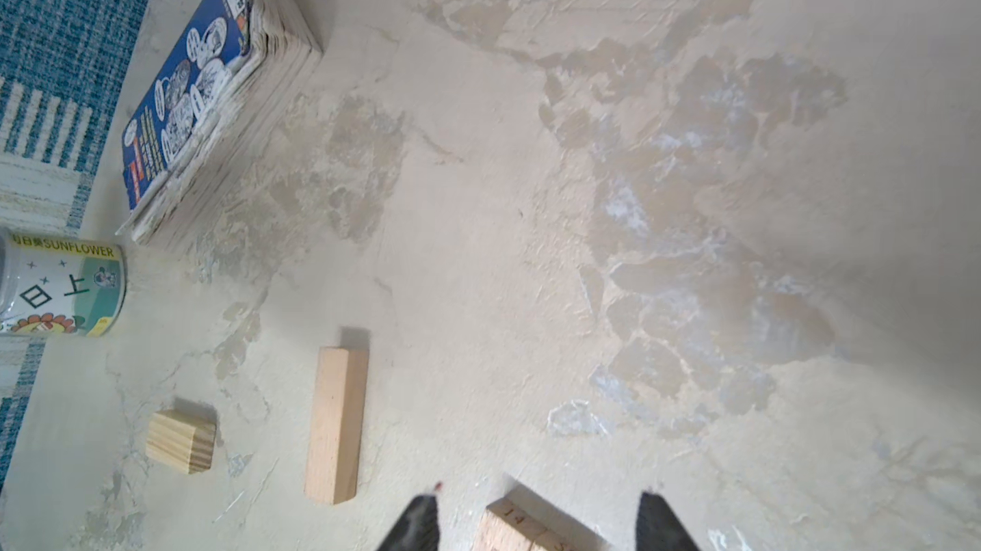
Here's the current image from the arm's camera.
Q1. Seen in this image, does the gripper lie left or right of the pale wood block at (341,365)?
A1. Right.

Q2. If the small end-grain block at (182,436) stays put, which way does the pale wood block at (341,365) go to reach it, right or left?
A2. Left.

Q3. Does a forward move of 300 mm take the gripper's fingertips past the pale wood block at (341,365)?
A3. Yes.

